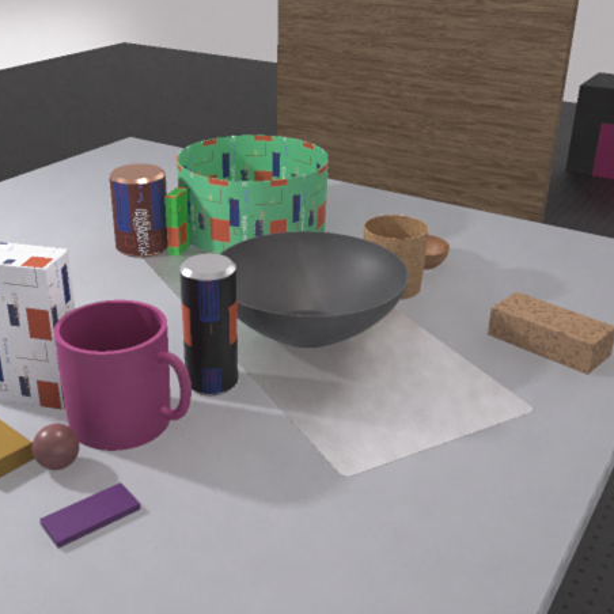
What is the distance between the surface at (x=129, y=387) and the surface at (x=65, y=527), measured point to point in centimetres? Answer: Approx. 12.8 cm
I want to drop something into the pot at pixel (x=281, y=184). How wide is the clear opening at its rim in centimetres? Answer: Approx. 21.0 cm
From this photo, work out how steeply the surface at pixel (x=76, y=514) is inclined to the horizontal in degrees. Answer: Approx. 0 degrees
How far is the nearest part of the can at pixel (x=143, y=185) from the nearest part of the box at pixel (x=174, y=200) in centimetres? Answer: Approx. 0.7 cm
